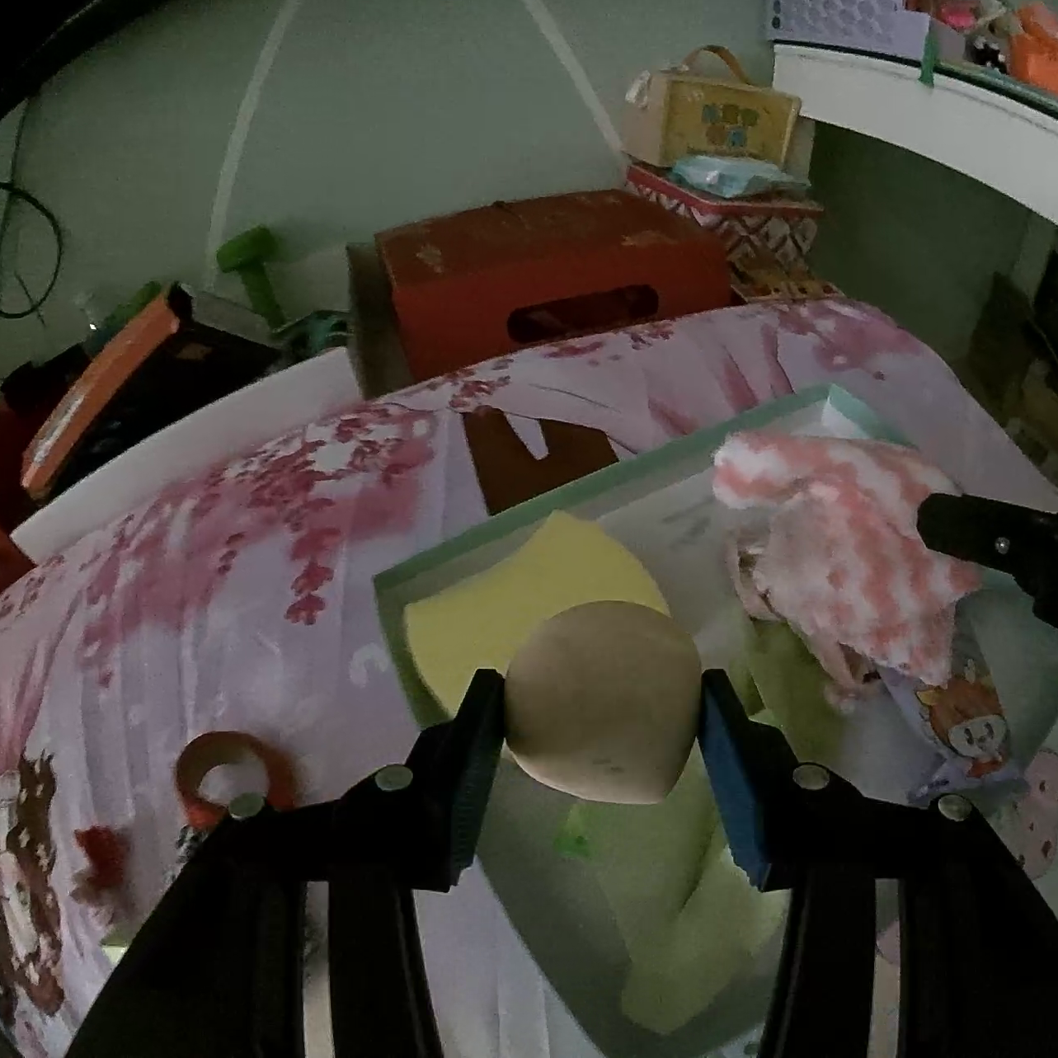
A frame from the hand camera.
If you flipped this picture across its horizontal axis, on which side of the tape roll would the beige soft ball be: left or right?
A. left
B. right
B.
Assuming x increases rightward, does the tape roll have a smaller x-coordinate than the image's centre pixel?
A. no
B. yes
B.
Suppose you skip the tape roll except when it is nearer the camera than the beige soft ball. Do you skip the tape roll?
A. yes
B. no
A.
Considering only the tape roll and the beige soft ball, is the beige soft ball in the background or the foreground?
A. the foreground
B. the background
A.
